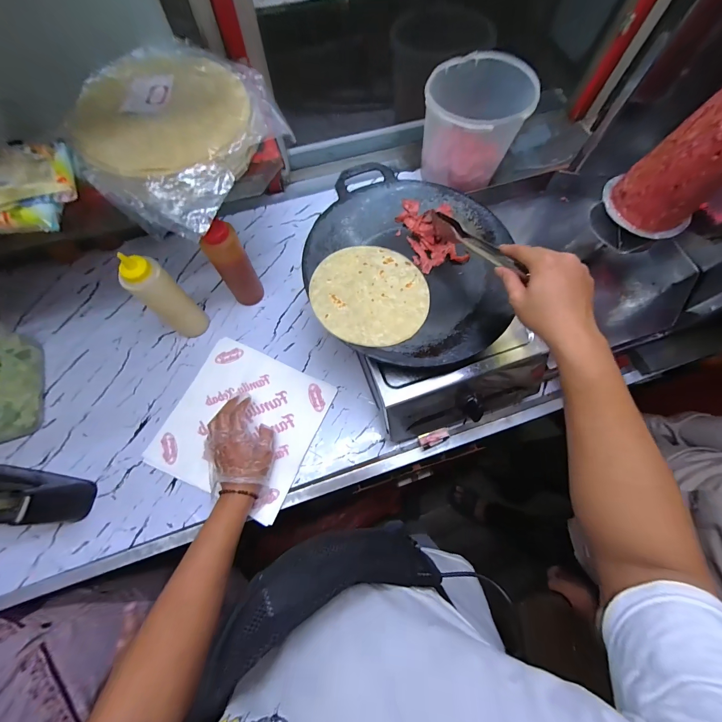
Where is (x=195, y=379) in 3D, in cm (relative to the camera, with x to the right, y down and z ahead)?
(-30.8, 3.4, 58.5)

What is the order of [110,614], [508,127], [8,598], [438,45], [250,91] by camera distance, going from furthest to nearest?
[438,45], [508,127], [110,614], [8,598], [250,91]

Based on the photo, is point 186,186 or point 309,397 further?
point 309,397

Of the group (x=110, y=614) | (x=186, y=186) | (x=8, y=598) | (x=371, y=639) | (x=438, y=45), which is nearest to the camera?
(x=371, y=639)

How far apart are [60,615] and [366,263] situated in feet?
2.411

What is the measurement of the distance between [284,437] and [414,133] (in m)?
0.781

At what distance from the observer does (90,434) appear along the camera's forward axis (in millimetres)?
558

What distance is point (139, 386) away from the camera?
0.590 m

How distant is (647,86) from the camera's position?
547 millimetres

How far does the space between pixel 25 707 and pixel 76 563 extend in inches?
6.16

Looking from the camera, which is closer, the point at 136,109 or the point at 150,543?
the point at 136,109

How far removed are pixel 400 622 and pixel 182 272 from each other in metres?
0.691

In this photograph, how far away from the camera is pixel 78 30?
62.9 centimetres

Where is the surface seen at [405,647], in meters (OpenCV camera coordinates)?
(0.038, 0.245, 0.270)

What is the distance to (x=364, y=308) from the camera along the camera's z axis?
0.467 metres

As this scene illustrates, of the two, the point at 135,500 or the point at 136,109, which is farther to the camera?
the point at 135,500

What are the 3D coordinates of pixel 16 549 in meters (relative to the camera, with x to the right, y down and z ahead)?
(-0.546, 0.298, 0.499)

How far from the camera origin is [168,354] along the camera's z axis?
0.612 metres

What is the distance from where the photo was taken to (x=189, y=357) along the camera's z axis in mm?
603

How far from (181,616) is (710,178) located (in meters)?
0.861

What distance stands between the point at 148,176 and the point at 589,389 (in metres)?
0.543

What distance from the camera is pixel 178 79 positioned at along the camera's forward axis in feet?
1.373

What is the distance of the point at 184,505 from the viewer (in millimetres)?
515
